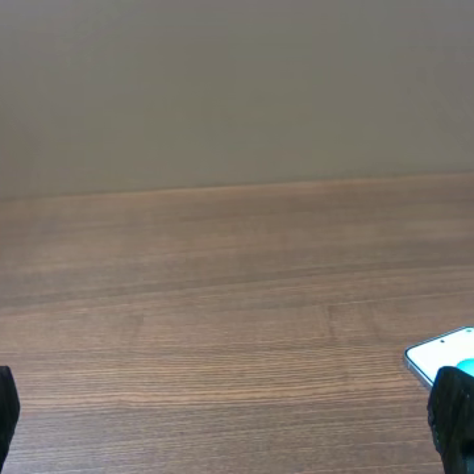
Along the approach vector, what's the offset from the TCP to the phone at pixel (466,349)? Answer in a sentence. In the gripper's forward direction, the gap from the tips to the phone at pixel (466,349) measures 17.3cm.
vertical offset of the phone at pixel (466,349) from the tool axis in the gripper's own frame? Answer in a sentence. In the end effector's frame, the vertical correction needed to align with the phone at pixel (466,349) is 13.8cm down.
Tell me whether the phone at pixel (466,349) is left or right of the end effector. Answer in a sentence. Horizontally, the phone at pixel (466,349) is offset from the gripper to the right.
